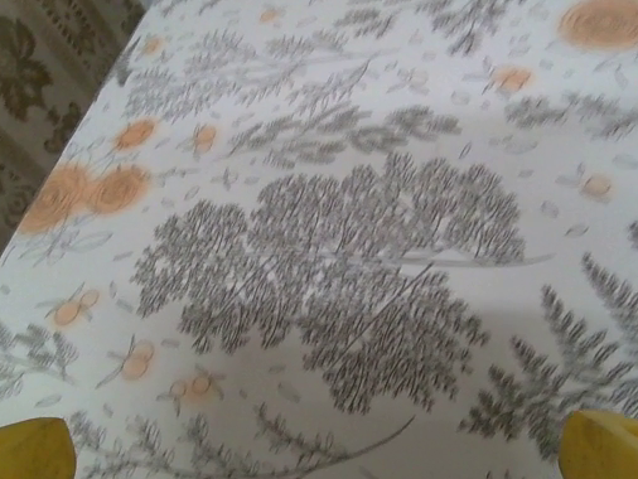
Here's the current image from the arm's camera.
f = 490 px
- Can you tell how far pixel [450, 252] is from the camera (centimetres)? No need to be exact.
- 18 centimetres.
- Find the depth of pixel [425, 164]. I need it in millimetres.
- 203 millimetres.
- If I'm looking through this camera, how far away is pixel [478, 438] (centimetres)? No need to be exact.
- 14 centimetres.
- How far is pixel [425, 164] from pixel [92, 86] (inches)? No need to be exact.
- 12 inches.
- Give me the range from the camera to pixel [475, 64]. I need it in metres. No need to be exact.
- 0.23 metres.
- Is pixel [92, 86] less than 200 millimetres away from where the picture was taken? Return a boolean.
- False
